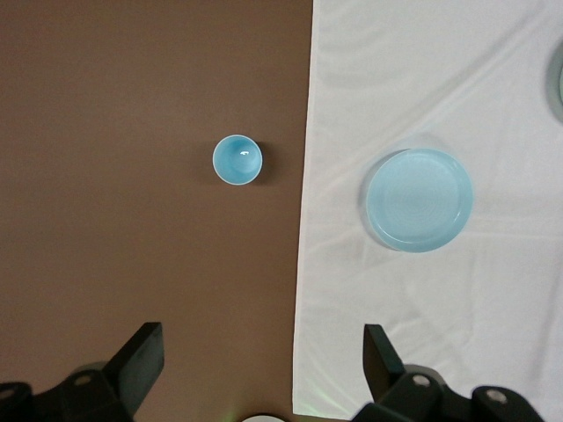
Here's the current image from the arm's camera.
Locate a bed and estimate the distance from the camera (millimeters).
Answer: can't see any bed
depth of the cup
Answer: 603 mm
